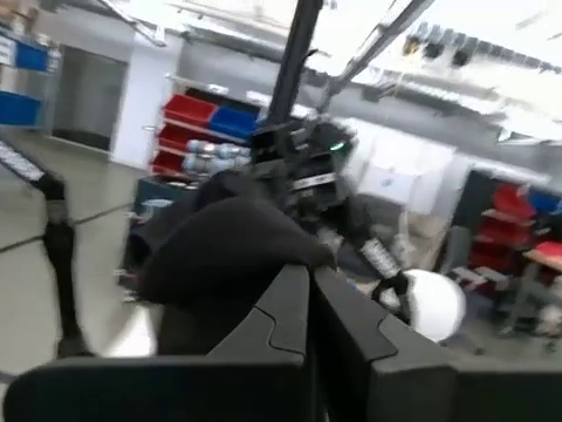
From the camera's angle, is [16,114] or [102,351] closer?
[102,351]

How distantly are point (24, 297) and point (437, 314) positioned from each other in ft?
8.203

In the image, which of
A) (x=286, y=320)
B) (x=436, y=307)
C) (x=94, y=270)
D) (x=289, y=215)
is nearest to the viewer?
(x=286, y=320)

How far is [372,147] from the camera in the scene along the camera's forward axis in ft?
15.233

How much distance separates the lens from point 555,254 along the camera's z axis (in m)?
3.500

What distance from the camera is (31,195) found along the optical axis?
457.8 cm

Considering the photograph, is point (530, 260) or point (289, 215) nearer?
point (289, 215)

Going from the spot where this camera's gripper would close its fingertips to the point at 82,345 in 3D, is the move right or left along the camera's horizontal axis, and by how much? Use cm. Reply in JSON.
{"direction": "left", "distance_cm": 39.1}

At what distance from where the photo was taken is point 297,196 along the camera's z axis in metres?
0.434

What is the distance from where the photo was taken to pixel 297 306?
0.251ft

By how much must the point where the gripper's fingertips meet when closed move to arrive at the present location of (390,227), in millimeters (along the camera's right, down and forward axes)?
(1030, 143, 3527)

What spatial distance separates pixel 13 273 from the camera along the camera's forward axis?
267.7cm

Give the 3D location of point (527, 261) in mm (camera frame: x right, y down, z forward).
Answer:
(2320, 480, 3596)

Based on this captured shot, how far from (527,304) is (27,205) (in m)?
5.249

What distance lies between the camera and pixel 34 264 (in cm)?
289.8

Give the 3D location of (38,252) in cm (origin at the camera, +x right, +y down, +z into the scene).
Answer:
(-203.2, 34.8, 311.4)

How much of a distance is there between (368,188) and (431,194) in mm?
775

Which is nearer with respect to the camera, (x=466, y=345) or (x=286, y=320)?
(x=286, y=320)

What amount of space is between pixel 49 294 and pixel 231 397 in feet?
9.872

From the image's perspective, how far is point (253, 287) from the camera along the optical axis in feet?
0.347

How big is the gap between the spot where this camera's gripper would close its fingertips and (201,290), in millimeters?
32

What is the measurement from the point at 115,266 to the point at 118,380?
3497mm

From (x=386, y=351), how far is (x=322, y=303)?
26 mm

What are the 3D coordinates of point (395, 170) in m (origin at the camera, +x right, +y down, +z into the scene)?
(1.387, -0.491, 4.658)

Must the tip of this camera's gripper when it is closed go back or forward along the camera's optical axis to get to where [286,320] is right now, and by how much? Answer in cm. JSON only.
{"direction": "back", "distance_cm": 3.9}

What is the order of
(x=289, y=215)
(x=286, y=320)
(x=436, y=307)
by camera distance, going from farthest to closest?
(x=436, y=307) > (x=289, y=215) > (x=286, y=320)

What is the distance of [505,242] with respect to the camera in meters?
3.850
